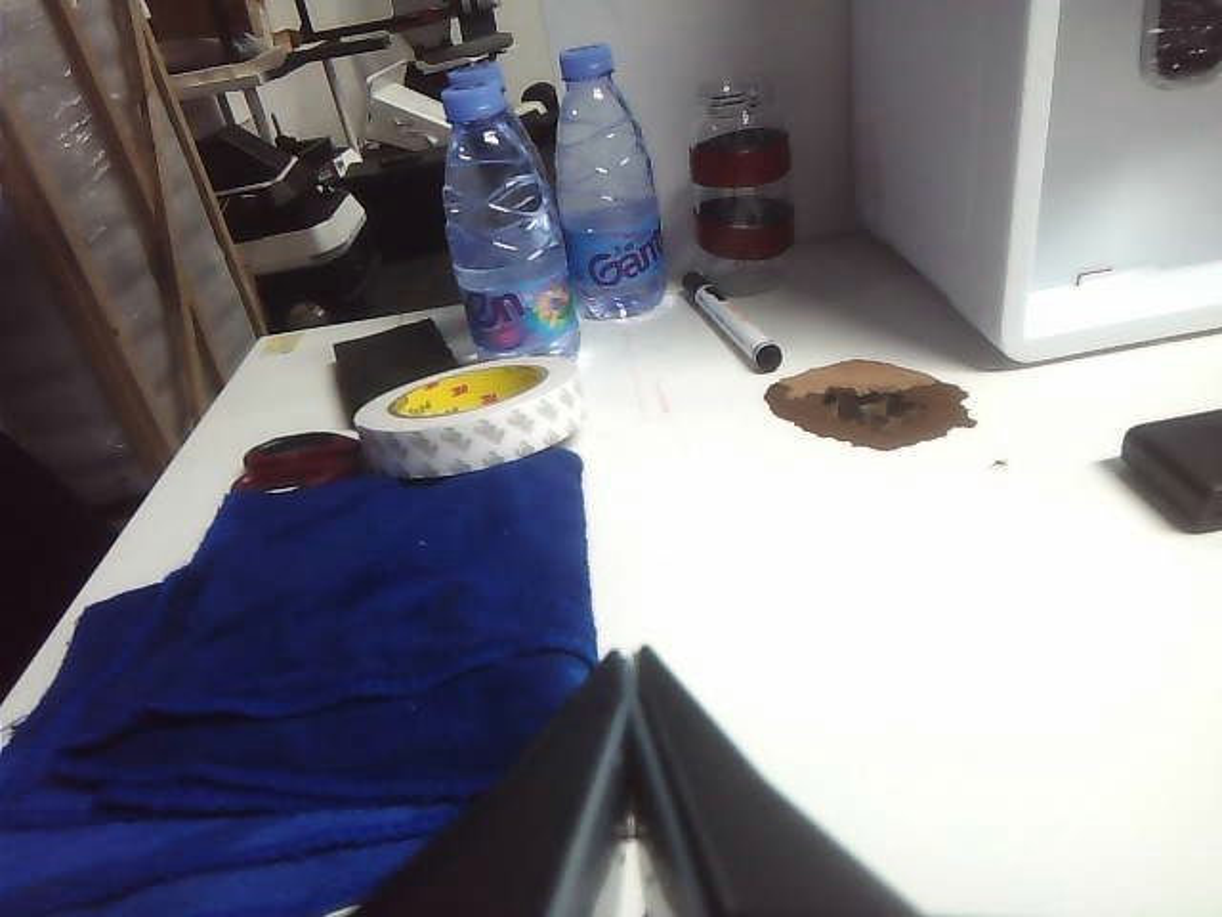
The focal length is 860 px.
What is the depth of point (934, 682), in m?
0.294
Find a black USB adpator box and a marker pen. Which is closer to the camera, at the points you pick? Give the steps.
Black USB adpator box: at (1173, 457), depth ≈ 33.7 cm
Marker pen: at (711, 300), depth ≈ 57.8 cm
Depths: 33.7 < 57.8
Closer: black USB adpator box
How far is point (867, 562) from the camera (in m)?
0.348
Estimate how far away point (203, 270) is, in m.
2.035
